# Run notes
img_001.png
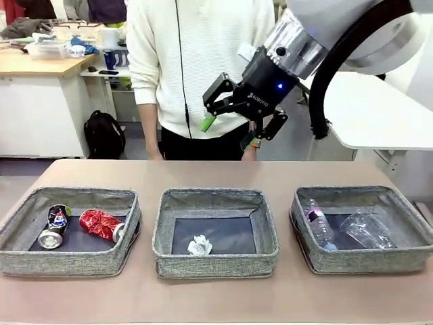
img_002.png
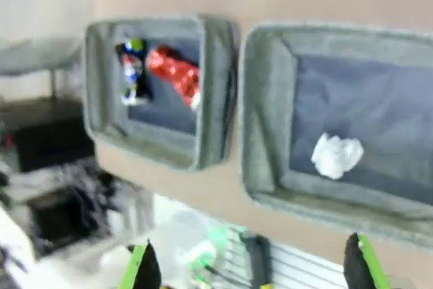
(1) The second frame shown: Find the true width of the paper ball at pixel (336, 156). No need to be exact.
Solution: 2 inches
